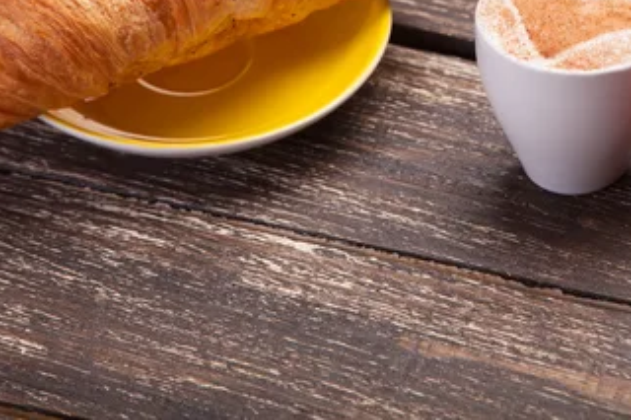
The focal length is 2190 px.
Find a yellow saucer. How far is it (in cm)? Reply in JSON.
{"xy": [239, 87], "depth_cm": 90.5}
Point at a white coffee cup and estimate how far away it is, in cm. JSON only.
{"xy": [594, 103], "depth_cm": 81.9}
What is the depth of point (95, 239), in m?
0.85
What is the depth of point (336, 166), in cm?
88.4
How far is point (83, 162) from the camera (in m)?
0.88
